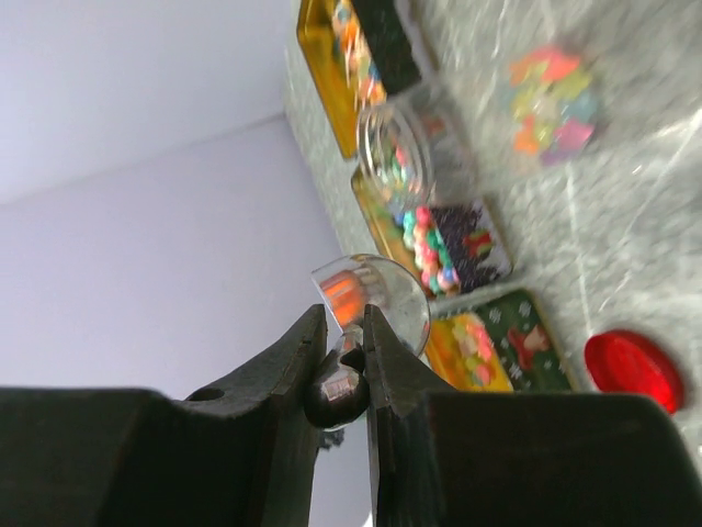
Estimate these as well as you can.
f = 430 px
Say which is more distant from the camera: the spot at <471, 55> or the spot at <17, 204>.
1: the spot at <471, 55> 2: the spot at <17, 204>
2
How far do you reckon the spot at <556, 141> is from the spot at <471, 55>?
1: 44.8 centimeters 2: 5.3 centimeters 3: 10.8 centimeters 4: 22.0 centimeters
3
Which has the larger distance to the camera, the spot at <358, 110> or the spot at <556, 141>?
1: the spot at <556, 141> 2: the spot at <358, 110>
2
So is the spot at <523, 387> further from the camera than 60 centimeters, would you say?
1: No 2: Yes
1
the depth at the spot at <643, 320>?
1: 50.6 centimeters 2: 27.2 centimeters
2
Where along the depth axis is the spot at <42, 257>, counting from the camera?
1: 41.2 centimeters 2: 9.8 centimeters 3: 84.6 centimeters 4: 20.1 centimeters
3
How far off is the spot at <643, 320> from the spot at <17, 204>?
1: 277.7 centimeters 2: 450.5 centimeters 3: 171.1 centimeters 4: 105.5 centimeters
4
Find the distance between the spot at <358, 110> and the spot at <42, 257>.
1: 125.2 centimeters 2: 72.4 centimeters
2
